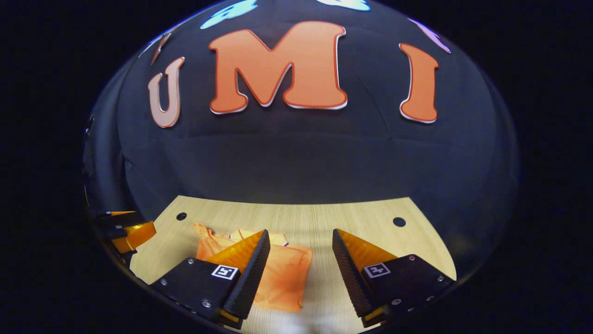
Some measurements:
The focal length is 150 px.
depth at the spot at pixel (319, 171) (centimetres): 44
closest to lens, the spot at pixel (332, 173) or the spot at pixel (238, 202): spot at pixel (332, 173)
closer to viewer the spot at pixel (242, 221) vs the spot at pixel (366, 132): spot at pixel (366, 132)
